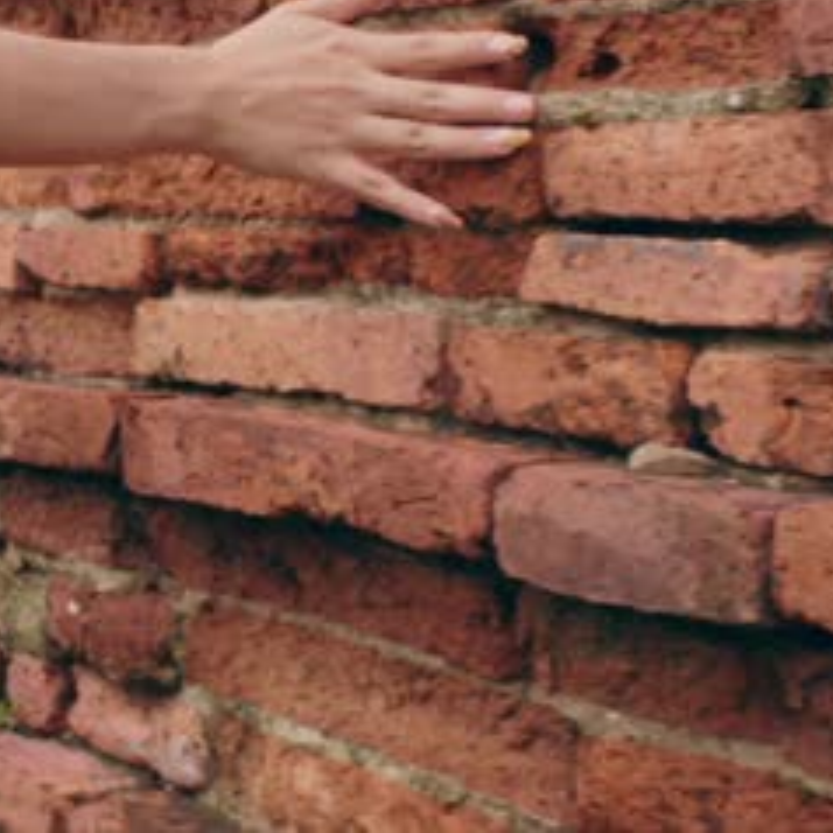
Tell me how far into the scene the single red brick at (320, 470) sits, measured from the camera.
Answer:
1.48 m
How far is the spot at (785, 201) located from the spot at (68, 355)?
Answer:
0.50 m
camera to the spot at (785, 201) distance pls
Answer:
1.33 m
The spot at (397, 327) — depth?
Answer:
1.49 m
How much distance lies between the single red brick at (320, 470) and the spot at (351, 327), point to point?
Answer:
0.08 m
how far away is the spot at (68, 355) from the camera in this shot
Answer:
1.71 m
